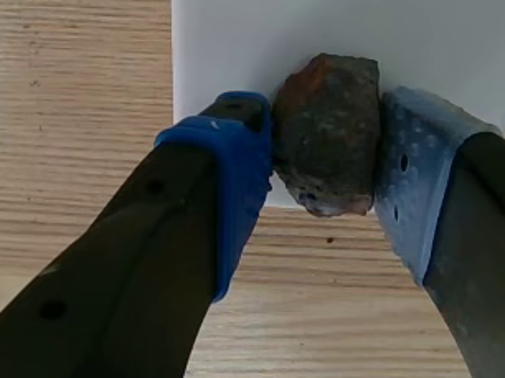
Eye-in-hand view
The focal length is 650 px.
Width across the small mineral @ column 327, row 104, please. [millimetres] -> ~20 mm
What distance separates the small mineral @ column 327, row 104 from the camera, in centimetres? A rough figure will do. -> ~12 cm
